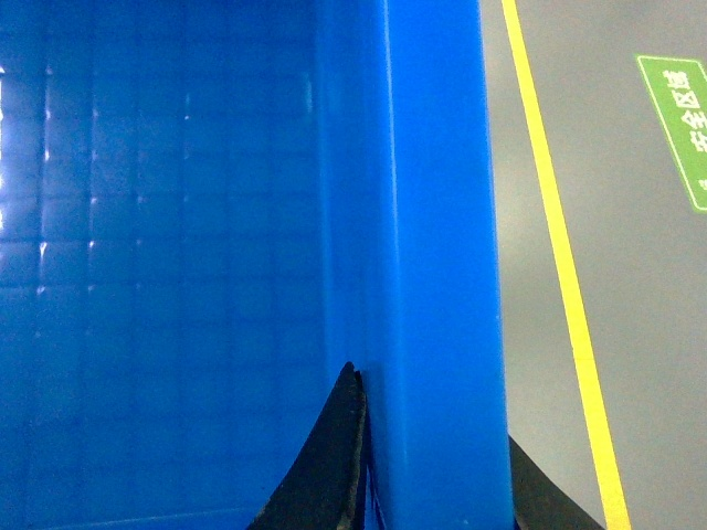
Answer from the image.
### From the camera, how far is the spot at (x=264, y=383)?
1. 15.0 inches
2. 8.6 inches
2. 8.6 inches

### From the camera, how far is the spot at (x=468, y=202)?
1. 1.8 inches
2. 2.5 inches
2. 2.5 inches

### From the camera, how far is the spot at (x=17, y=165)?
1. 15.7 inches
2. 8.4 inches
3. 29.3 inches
2. 8.4 inches

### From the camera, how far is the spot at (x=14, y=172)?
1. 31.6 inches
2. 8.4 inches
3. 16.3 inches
2. 8.4 inches

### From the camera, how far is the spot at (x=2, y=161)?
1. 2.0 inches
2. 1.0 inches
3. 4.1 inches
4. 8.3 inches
4. 8.3 inches

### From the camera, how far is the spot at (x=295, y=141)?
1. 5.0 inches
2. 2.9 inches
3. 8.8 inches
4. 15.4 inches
3. 8.8 inches

